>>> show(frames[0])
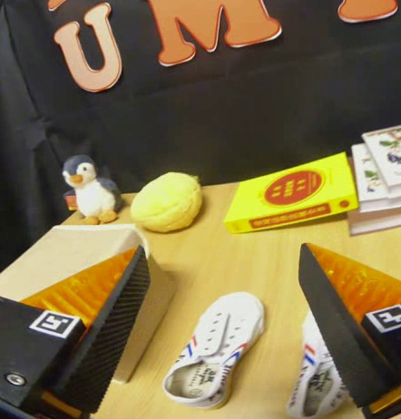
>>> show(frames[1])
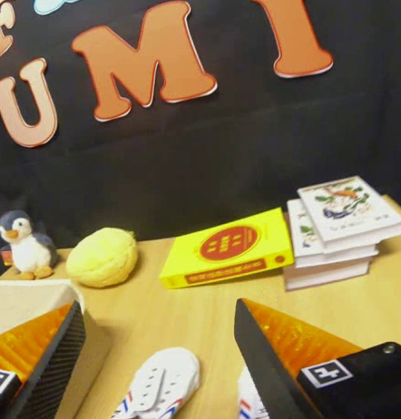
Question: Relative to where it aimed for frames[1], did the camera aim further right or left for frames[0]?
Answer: Left

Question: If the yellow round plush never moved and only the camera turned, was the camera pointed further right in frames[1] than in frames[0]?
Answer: Yes

